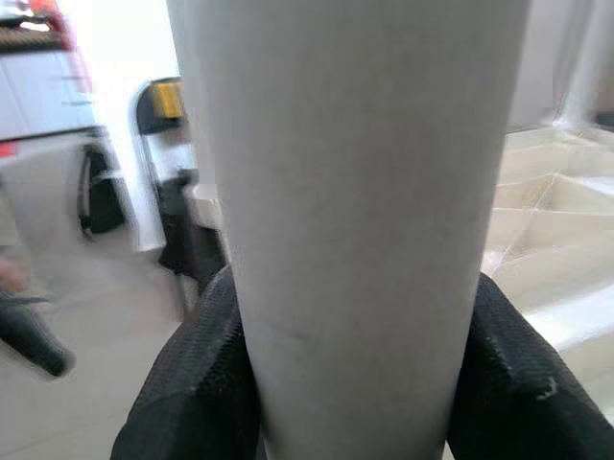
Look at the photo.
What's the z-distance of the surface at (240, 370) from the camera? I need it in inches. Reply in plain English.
Estimated at 2.4 inches.
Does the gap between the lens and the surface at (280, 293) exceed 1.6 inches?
Yes.
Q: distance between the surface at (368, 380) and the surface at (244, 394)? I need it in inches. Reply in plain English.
Around 0.8 inches.
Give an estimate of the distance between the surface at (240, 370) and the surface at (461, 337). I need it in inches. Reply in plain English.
Close to 1.3 inches.
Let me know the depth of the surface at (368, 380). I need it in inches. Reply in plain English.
2.1 inches from the camera.
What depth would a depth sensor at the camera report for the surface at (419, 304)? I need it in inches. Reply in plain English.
Approximately 2.0 inches.
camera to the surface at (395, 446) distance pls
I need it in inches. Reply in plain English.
Depth: 2.4 inches.
